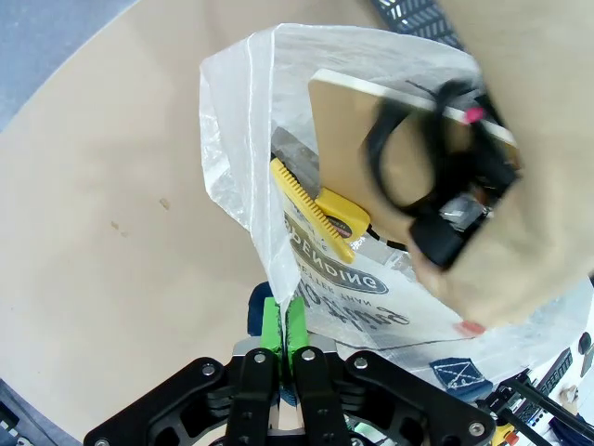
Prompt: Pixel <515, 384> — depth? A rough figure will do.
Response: Pixel <515, 384> sits about 70 centimetres away.

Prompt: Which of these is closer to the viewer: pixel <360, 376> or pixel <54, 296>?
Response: Pixel <360, 376>, it seems.

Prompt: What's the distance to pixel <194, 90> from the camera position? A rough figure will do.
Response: That's 31 centimetres.

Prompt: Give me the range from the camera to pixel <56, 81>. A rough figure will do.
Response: It's about 26 centimetres away.

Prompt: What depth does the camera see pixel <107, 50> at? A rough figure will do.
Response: It's roughly 27 centimetres from the lens.

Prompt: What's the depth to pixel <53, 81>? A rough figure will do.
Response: It's roughly 26 centimetres from the lens.

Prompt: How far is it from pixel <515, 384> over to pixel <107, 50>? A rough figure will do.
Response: About 107 centimetres apart.

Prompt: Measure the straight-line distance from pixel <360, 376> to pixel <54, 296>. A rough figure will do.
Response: roughly 37 centimetres

